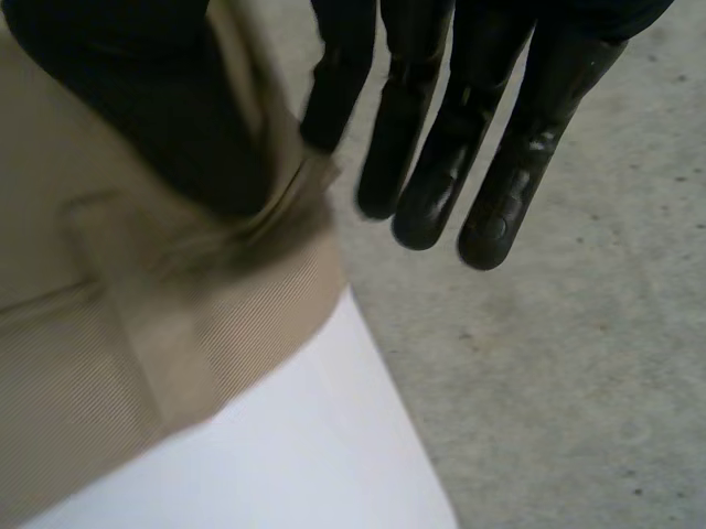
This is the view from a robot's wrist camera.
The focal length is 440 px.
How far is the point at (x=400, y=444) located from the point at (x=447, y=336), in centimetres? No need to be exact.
14
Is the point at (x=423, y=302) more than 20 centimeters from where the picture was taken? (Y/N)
Y
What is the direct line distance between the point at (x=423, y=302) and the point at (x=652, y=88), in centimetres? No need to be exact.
32
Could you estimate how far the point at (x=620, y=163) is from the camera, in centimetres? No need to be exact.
44
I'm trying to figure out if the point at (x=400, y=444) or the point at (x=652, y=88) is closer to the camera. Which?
point at (x=652, y=88)
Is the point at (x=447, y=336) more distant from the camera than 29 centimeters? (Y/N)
Y
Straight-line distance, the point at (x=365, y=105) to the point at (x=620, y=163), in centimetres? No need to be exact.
28
